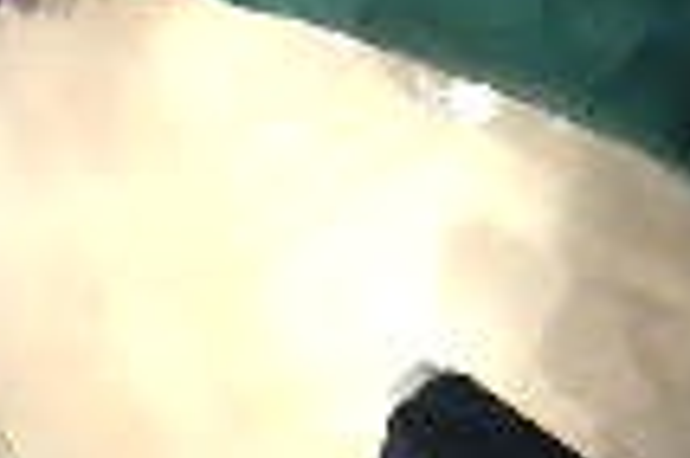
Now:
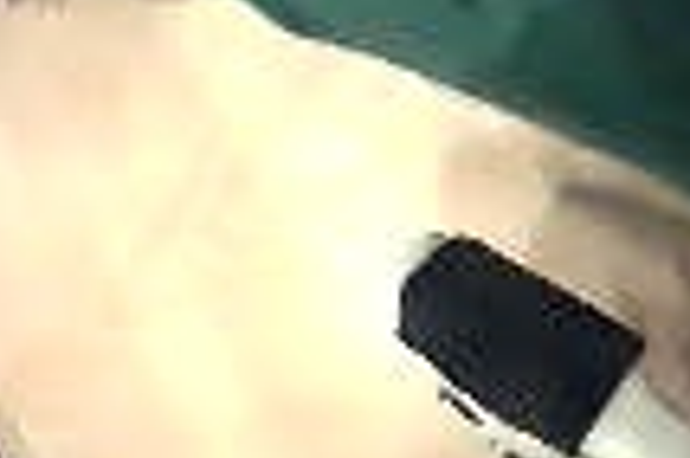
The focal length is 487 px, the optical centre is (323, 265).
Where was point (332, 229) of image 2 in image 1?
[308, 228]
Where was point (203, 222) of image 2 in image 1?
[191, 225]
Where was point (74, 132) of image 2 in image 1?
[77, 140]
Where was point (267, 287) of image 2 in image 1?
[248, 288]
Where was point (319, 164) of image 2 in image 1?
[298, 166]
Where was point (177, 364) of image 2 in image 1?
[162, 369]
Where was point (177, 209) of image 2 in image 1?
[168, 213]
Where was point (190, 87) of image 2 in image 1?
[184, 95]
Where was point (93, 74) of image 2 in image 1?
[98, 85]
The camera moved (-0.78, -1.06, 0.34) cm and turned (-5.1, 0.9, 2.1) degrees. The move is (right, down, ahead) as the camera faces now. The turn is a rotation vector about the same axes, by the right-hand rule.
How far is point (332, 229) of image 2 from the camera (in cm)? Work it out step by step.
Same point in image 1: (308, 228)
Lens distortion: small
Corrected for the turn = (308, 228) rotated by (5.1, -0.9, -2.1) degrees = (298, 185)
Shift in y = 185 − 229 = -44 px
Pixels from centre = 185 − 265 = -80 px
Depth = (focal length × move down − pixels from centre × move ahead) ÷ shift = (487 × (-1.06) − (-80) × 0.34) ÷ (-44) = (-516.22 − (-27.2)) ÷ (-44) = -489.02 ÷ (-44) = 11.1 cm
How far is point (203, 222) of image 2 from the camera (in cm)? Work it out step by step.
Same point in image 1: (191, 225)
Lens distortion: small
Corrected for the turn = (191, 225) rotated by (5.1, -0.9, -2.1) degrees = (179, 186)
Shift in y = 186 − 222 = -36 px
Pixels from centre = 186 − 265 = -79 px
Depth = (focal length × move down − pixels from centre × move ahead) ÷ shift = (487 × (-1.06) − (-79) × 0.34) ÷ (-36) = (-516.22 − (-26.86)) ÷ (-36) = -489.36 ÷ (-36) = 13.6 cm
